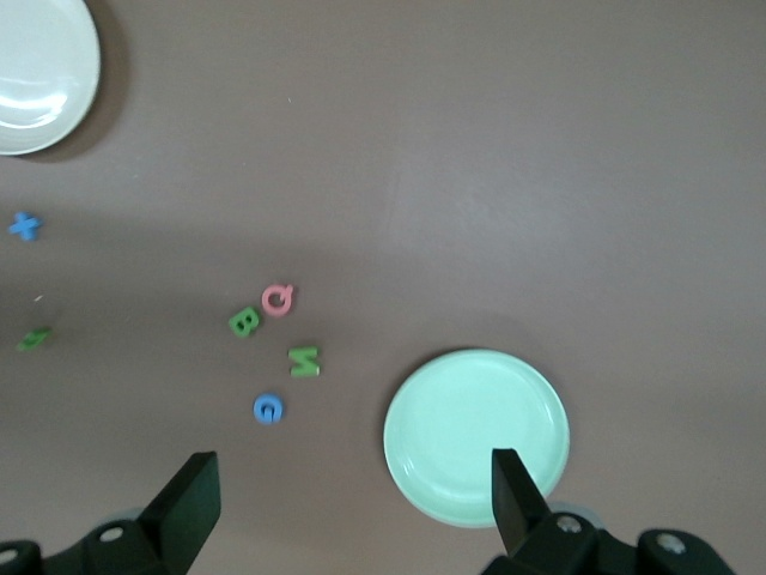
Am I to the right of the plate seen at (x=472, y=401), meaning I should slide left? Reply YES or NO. NO
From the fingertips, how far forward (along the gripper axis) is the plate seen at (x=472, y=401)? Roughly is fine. Approx. 34 centimetres.
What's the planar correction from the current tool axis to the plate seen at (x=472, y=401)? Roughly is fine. 11 centimetres right, 11 centimetres down.
